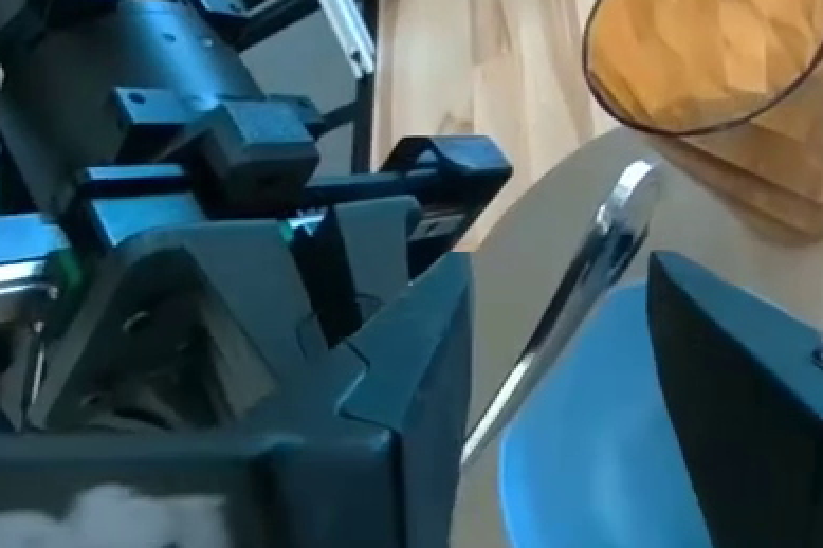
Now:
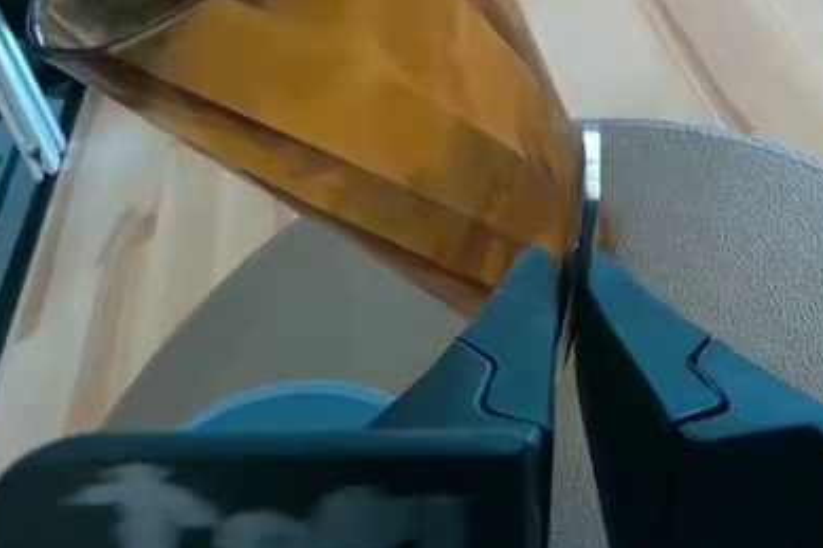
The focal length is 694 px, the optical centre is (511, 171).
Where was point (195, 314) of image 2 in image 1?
[525, 202]
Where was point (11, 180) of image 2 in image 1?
hidden
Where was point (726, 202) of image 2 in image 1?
out of view
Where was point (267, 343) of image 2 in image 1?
[588, 230]
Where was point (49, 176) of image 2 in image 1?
[367, 75]
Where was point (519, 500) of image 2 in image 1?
on the gripper
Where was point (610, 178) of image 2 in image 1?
out of view
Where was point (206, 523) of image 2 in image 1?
on the gripper
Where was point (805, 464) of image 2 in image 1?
on the gripper
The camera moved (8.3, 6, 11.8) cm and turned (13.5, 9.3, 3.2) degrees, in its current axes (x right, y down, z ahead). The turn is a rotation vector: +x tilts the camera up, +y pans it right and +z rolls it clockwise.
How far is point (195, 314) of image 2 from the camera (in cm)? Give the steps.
In image 1: (525, 202)
Lens distortion: small
Corrected for the turn = (525, 202) rotated by (-13.5, -9.3, -3.2) degrees = (416, 375)
Shift in x = 416 - 195 = 221 px
Pixels from centre = 416 - 511 = -95 px
Depth = (focal length · move right - pixels from centre · move ahead) / shift = (694 · 8.3 - (-95) · 11.8) / 221 = (5760.2 - (-1121)) / 221 = 6881.2 / 221 = 31.1 cm
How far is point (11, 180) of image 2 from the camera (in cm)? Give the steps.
In image 1: hidden, so can't triangulate
Estimated depth ≈ 244.4 cm
